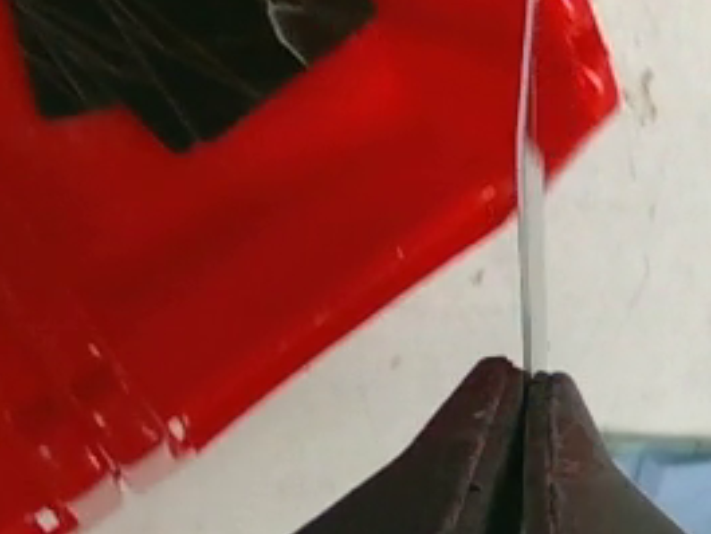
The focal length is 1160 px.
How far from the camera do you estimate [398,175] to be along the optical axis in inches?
11.41

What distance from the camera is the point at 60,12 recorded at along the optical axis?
249 millimetres

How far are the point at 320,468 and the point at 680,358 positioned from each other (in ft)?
0.44

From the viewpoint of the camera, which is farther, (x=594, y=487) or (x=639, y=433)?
(x=639, y=433)

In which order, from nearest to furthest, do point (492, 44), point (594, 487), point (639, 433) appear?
point (594, 487) < point (492, 44) < point (639, 433)

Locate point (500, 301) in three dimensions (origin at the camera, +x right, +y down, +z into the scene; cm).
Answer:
(4.3, 1.0, 34.0)

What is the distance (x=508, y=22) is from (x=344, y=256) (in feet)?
0.23

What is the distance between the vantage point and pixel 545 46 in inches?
9.02

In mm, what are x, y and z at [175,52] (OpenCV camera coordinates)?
(-38, -46, 262)

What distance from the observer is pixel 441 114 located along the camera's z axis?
284 millimetres

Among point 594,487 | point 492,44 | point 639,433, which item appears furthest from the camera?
point 639,433

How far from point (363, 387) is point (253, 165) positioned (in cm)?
7.6

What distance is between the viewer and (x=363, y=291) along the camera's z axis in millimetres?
268

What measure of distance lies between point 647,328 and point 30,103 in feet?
0.69

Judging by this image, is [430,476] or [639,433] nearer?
[430,476]

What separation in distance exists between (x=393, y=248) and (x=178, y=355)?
0.05 meters

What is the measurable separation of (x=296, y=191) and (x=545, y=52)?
0.270 ft

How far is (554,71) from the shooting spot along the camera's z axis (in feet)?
0.76

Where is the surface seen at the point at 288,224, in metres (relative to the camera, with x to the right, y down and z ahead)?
(-0.015, -0.010, 0.288)

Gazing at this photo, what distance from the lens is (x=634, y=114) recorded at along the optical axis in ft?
1.12

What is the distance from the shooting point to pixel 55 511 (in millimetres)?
247

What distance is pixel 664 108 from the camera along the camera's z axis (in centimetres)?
34.7

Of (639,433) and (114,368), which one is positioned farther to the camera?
(639,433)
